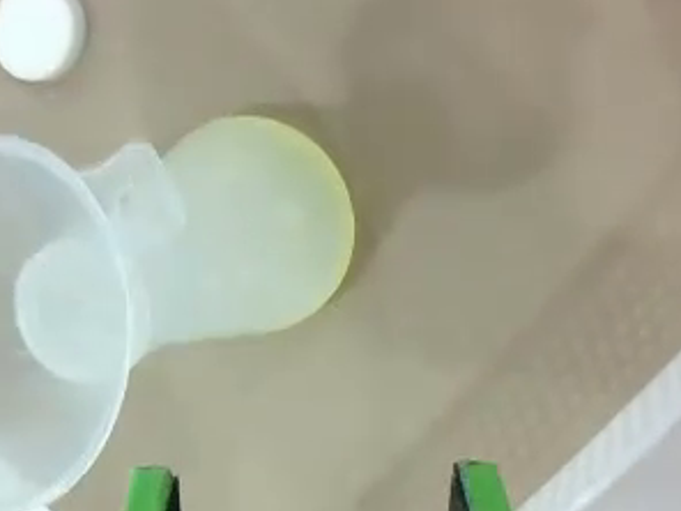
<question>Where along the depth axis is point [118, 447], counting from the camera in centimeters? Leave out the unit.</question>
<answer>46.2</answer>
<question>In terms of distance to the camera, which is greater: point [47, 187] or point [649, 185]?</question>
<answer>point [649, 185]</answer>
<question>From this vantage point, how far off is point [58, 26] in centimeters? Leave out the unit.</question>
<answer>40.1</answer>
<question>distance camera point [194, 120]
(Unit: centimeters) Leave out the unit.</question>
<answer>40.7</answer>
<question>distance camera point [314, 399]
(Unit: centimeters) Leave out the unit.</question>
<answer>42.2</answer>
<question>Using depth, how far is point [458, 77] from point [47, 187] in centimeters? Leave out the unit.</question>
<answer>21.5</answer>
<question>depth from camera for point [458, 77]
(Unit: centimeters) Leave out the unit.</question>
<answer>37.0</answer>
